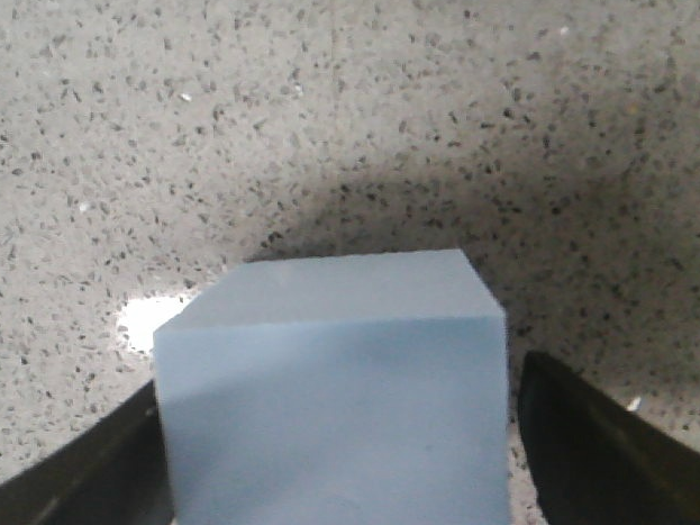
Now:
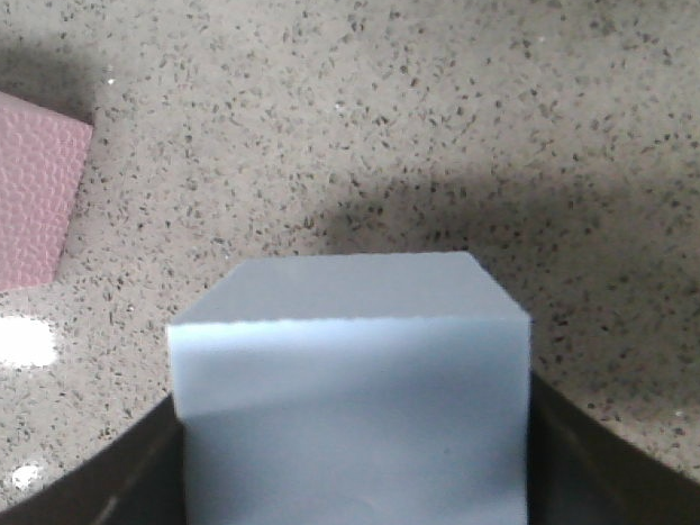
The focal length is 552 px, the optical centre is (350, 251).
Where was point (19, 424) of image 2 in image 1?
out of view
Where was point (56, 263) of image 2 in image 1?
out of view
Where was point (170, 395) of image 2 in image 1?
on the gripper
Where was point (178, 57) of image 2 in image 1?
out of view
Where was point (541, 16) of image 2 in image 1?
out of view
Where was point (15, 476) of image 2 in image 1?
out of view
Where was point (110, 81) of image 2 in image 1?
out of view
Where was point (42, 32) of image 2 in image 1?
out of view
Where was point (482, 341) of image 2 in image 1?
moved
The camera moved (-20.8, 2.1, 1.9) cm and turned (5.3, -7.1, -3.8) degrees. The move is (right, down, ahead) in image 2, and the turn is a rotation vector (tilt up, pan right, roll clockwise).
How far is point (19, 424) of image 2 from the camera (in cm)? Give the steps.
In image 1: out of view, so can't triangulate
Depth ~ 21.2 cm
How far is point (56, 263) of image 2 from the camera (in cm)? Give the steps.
In image 1: out of view, so can't triangulate
Depth ~ 20.2 cm
